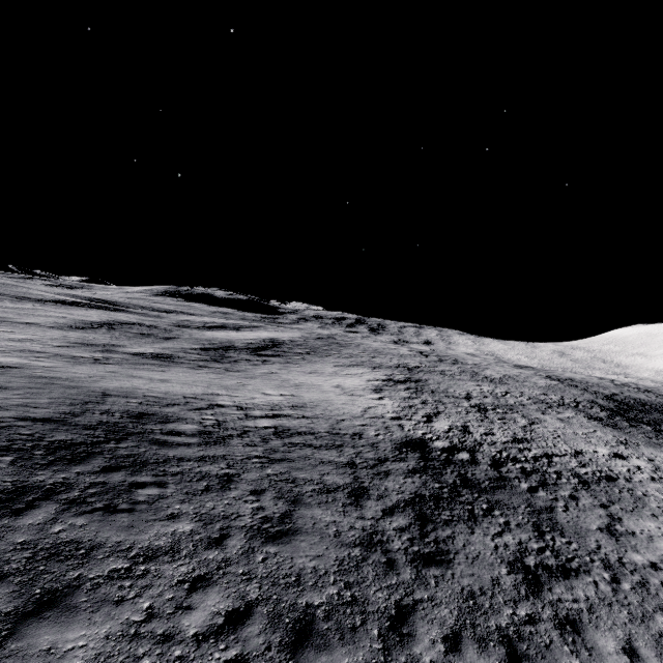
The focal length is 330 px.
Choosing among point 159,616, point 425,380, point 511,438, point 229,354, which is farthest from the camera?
point 425,380

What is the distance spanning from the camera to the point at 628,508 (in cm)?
1380

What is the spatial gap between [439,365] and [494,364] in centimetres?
2186

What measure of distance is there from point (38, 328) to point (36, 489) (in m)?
27.3

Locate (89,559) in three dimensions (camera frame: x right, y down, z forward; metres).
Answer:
(-4.54, 4.29, 6.22)

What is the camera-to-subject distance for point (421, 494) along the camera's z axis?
12.1 m

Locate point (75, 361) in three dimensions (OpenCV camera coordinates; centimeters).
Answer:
(-1519, 175, 1964)

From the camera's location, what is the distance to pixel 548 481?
15.3 metres

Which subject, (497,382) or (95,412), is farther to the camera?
(497,382)

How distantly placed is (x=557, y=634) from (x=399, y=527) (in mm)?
3975

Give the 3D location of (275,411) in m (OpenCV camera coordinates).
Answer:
(-3.08, 4.37, 18.06)

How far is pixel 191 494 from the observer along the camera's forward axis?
9.05 meters

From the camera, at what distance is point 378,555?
837cm

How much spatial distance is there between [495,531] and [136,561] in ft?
33.6

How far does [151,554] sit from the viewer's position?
671cm

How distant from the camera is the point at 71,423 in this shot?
1148cm

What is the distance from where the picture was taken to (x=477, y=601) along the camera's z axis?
299 inches

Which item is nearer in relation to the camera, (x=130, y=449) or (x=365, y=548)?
(x=365, y=548)

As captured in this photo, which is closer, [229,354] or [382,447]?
[382,447]

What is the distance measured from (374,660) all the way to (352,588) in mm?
1447

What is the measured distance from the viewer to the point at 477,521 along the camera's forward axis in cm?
1109

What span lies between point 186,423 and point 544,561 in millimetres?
13225

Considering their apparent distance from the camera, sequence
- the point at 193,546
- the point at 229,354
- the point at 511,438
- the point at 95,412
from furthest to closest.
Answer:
the point at 229,354
the point at 511,438
the point at 95,412
the point at 193,546
